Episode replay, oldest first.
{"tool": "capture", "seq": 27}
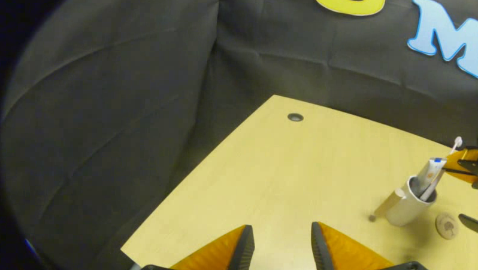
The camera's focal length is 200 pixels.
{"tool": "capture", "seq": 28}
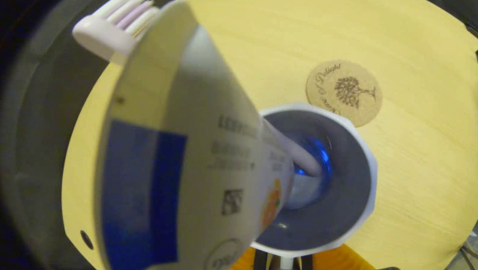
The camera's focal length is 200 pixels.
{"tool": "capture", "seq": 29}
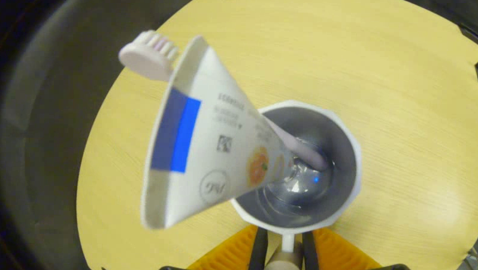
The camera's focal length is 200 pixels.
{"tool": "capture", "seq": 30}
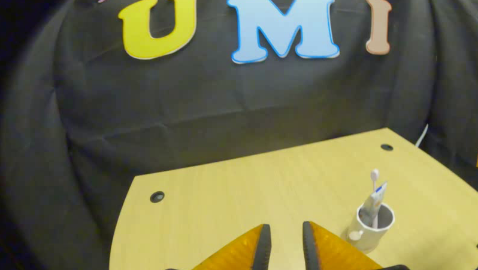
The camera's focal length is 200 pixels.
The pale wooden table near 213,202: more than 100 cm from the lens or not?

No

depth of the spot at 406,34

42 cm

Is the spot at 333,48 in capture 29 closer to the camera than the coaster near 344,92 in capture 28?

No

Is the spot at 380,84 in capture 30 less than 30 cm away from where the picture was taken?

No

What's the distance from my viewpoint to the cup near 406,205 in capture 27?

26 cm

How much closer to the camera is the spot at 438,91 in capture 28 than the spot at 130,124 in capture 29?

29 cm

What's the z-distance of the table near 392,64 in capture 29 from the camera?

27 cm

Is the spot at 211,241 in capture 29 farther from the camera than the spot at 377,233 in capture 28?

Yes

